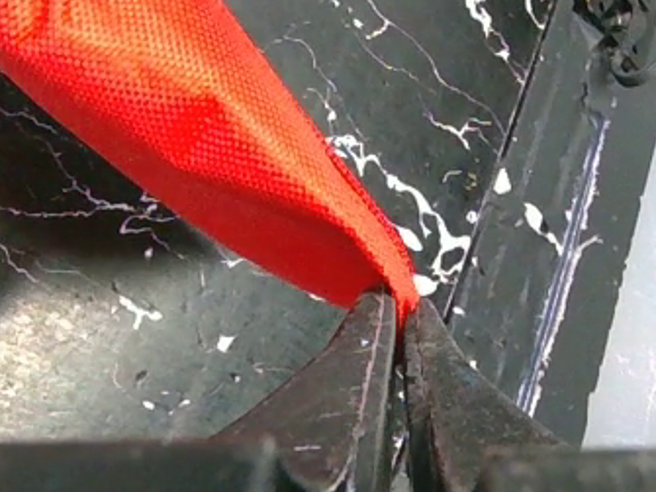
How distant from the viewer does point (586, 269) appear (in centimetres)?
41.9

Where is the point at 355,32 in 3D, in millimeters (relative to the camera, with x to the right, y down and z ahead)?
(12, -91, 327)

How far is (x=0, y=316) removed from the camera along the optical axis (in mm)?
239

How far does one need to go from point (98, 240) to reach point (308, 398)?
0.18 m

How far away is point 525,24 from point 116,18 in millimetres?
316

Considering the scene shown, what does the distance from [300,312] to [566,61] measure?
8.91 inches

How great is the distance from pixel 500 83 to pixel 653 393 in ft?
0.72

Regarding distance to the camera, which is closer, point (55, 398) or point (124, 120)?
point (124, 120)

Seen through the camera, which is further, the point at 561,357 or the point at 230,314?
the point at 561,357

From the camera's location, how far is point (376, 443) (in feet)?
0.28

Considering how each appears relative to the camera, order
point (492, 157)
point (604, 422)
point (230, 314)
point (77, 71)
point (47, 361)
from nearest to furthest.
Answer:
1. point (77, 71)
2. point (47, 361)
3. point (230, 314)
4. point (492, 157)
5. point (604, 422)

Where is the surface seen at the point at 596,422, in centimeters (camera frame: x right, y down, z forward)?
(15.0, 9.9, 41.9)

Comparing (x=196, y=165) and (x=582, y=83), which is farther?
(x=582, y=83)

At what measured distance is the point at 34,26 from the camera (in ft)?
0.41

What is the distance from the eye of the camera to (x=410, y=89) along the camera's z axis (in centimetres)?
34.4

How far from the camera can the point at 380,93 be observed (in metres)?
0.33

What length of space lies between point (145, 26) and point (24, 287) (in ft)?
0.46

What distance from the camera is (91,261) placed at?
25.6cm

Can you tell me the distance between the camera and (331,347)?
11.4 centimetres

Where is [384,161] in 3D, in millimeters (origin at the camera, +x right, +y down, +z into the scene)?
(25, -37, 333)

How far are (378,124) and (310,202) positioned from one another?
0.21 meters

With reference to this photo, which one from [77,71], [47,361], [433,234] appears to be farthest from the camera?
[433,234]

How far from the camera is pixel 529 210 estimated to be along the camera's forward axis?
0.39 metres
